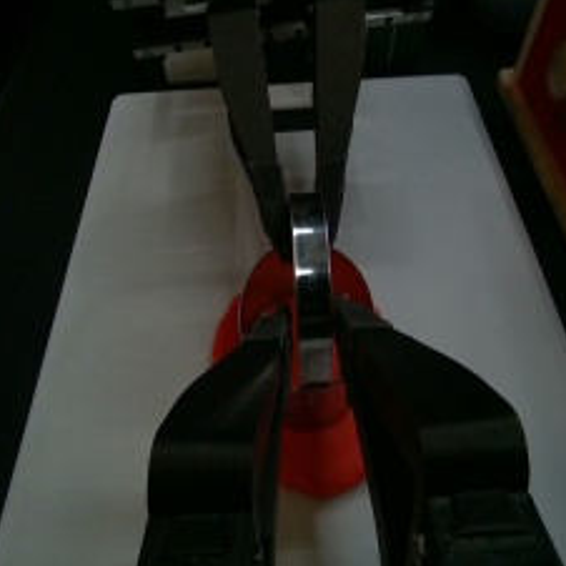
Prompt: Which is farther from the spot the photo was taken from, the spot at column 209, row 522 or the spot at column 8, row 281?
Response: the spot at column 8, row 281

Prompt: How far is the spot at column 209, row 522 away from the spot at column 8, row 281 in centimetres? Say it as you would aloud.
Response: twenty-one centimetres

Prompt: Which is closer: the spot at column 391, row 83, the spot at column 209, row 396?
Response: the spot at column 209, row 396

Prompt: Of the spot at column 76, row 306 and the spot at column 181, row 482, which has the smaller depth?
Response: the spot at column 181, row 482

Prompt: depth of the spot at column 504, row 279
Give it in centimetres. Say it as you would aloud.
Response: twenty-one centimetres

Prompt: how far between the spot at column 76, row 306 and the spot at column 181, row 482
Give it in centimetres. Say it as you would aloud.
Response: seventeen centimetres

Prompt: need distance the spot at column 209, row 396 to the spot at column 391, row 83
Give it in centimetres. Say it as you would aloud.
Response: twenty-eight centimetres

